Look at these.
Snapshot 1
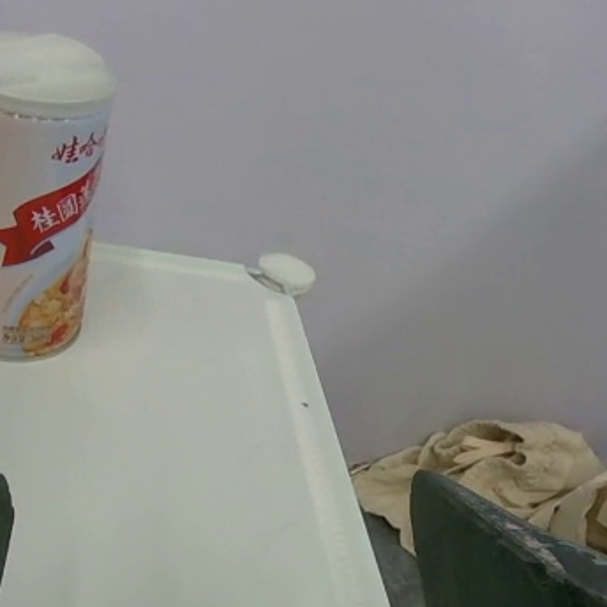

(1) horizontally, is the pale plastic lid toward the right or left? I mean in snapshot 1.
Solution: left
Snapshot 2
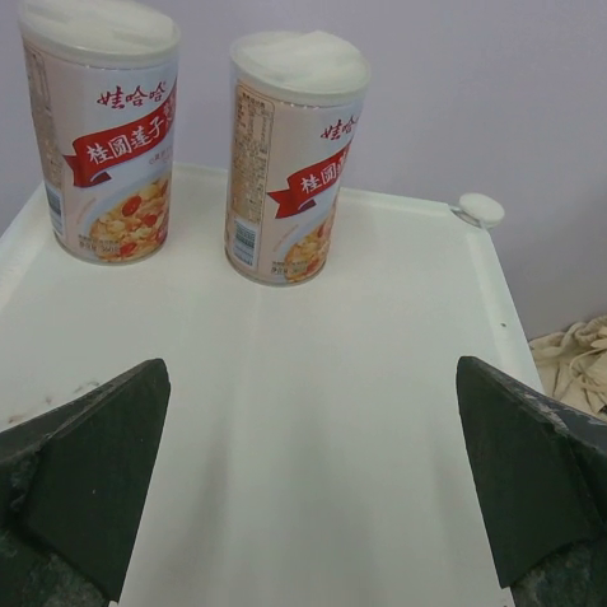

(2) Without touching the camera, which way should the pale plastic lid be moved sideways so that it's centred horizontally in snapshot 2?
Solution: right
